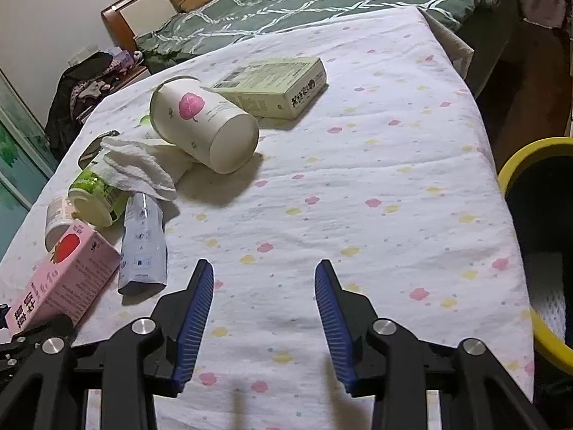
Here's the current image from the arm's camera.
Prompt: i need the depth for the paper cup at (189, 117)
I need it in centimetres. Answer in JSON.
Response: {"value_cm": 24}

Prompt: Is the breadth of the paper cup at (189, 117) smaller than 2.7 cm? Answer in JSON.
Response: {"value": false}

